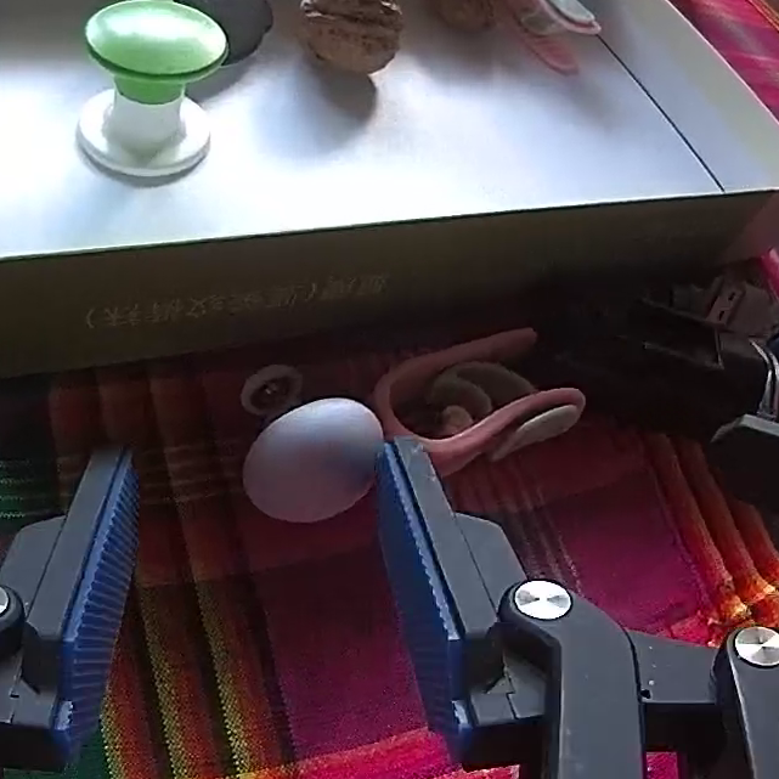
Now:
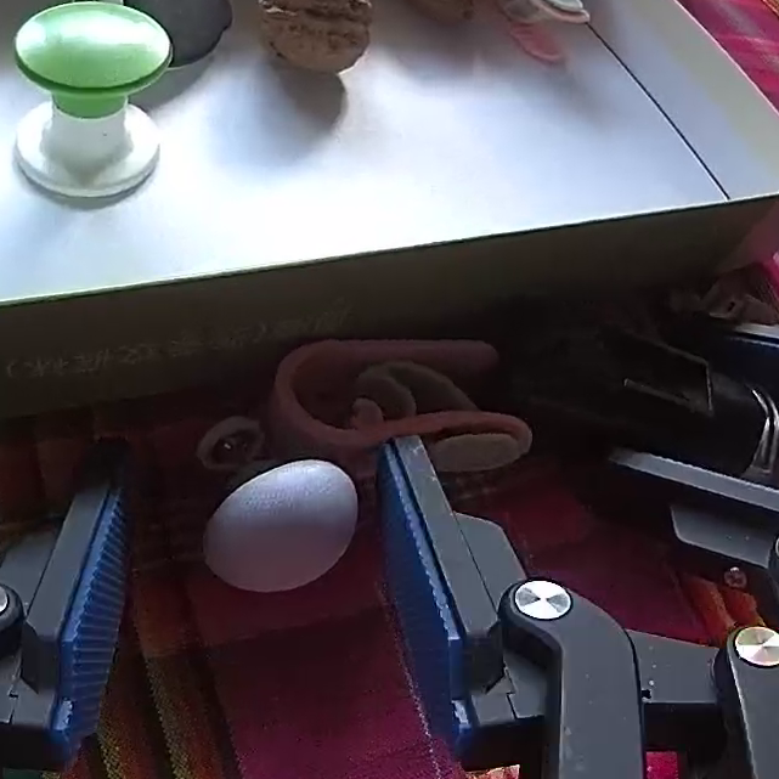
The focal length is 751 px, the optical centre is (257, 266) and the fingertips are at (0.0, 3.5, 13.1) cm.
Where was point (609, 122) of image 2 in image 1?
[618, 125]
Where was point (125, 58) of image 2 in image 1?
[184, 50]
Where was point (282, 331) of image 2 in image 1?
[330, 291]
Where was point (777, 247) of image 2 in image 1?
[773, 243]
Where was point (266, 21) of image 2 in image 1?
[306, 24]
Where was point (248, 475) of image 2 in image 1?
[288, 412]
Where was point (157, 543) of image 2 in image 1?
[208, 476]
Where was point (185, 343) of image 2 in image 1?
[245, 298]
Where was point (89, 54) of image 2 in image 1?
[152, 44]
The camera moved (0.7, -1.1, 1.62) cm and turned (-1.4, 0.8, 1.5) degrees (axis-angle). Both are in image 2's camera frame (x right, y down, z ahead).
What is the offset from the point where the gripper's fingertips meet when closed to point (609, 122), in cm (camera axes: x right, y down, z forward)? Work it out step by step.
In image 1: (618, 125)
Lens distortion: too large to triangulate
Depth ≈ 22.0 cm
Right of the camera ≈ 11.4 cm
Down from the camera ≈ -4.7 cm
Offset = (right, down, depth) - fingertips = (11.4, -4.7, 22.0) - (0.0, 3.5, 13.1) = (11.4, -8.2, 8.9) cm
Is that point where the fingertips would close? no
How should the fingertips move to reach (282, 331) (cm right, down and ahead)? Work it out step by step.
In image 1: (330, 291)
Lens distortion: small
Without the rotation = (330, 291) rotated by (1.4, -0.8, -1.5) degrees = (320, 271)
Disparity in y = 271 - 331 = -60 px
Pixels from centre = 271 - 266 = 5 px
Depth = (focal length * move down - pixels from centre * move ahead) / disparity = (751 * (-1.1) - 5 * 1.62) / (-60) = (-826.1 - 8.1) / (-60) = -834.2 / (-60) = 13.9 cm
Right of the camera = (x - centre x) * depth / focal length = (282 - 257) * 13.9 / 751 = 0.5 cm
Down from the camera = (y - centre y) * depth / focal length = (331 - 266) * 13.9 / 751 = 1.2 cm
Offset = (right, down, depth) - fingertips = (0.5, 1.2, 13.9) - (0.0, 3.5, 13.1) = (0.5, -2.3, 0.8) cm
Is that point where the fingertips would close? no
